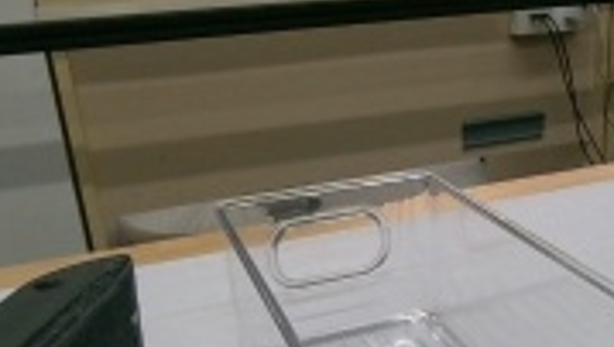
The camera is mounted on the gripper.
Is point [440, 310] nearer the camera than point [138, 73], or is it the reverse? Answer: Point [440, 310].
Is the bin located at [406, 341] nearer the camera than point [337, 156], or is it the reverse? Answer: The bin located at [406, 341].
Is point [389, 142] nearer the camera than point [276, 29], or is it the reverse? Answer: Point [276, 29].
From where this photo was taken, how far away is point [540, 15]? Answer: 5.2 ft, roughly.
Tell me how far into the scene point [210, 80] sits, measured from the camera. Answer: I'd estimate 4.9 ft.
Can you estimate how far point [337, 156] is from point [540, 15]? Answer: 1.7 ft or so.
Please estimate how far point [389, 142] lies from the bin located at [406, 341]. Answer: They're about 4.3 ft apart.
